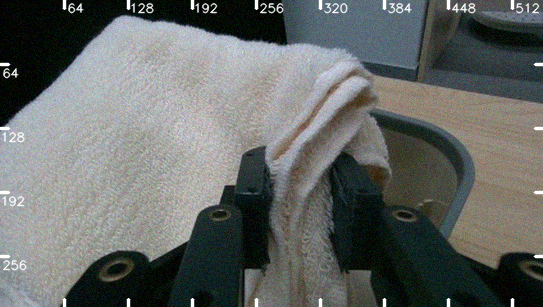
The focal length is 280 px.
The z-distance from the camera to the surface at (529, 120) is 0.263 m.
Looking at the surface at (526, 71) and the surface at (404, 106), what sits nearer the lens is the surface at (404, 106).
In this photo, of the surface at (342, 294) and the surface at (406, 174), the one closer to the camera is the surface at (342, 294).
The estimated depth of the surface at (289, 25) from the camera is 1.386 m.
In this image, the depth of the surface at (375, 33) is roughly 1.224 m.
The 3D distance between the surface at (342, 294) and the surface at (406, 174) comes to 0.129 m.
